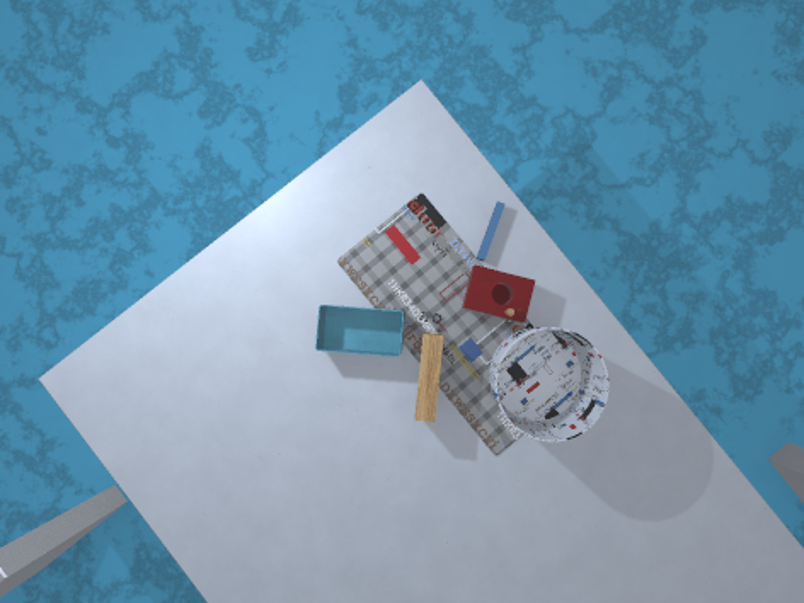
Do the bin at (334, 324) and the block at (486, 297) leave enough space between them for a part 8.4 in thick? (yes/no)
no
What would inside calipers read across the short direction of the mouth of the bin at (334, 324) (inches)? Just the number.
3.4
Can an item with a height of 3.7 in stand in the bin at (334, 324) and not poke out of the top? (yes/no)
no
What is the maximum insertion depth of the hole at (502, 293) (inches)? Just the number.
2.0
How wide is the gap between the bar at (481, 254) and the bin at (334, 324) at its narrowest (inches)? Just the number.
7.3
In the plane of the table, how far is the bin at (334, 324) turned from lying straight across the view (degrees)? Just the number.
5
